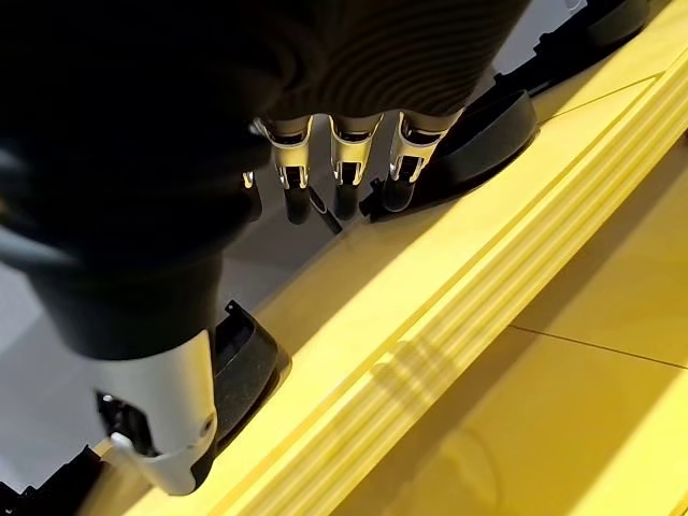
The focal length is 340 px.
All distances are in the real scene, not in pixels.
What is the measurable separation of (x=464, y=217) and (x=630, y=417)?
1.181 feet

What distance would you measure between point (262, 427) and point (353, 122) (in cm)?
20.3

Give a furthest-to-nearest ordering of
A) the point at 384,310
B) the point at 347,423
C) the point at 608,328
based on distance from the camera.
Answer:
the point at 608,328 → the point at 384,310 → the point at 347,423

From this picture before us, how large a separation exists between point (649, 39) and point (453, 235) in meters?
0.338

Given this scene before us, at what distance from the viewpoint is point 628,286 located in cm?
56.8

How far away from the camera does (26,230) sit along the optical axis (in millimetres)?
49

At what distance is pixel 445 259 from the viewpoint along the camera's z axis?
0.258 m

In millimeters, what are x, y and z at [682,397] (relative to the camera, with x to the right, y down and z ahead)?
(418, 145, 393)

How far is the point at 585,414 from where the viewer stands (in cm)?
45.7

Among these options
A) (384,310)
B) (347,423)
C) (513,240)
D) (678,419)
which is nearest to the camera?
(347,423)

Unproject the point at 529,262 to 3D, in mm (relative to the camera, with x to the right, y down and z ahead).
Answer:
(138, -8, 233)

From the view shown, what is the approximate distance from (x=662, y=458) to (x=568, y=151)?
1.154 feet

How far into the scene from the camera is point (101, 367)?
0.063 metres

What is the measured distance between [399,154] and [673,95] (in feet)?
0.940

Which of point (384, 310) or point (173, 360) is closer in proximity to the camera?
point (173, 360)

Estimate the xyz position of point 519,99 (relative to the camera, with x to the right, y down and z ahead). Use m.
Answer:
(0.184, -0.168, 0.327)

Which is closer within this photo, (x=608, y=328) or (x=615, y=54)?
(x=615, y=54)

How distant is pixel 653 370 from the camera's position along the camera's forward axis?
0.442 meters

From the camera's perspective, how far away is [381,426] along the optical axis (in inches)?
8.24

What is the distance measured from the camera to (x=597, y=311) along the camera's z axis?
571mm

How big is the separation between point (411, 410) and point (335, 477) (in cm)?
6.1

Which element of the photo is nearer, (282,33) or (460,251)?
(282,33)

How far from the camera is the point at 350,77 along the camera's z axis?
74 mm
